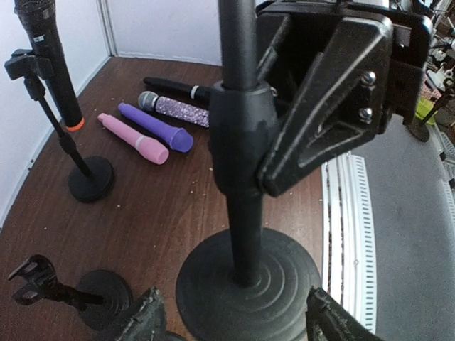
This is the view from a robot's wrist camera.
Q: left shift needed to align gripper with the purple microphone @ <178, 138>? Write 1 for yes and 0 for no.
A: 1
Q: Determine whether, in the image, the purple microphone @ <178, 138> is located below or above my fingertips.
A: Above.
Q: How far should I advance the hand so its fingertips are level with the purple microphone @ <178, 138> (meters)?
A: 0.412 meters.
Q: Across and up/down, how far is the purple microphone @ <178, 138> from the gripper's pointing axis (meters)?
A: Left: 0.122 meters and down: 0.039 meters.
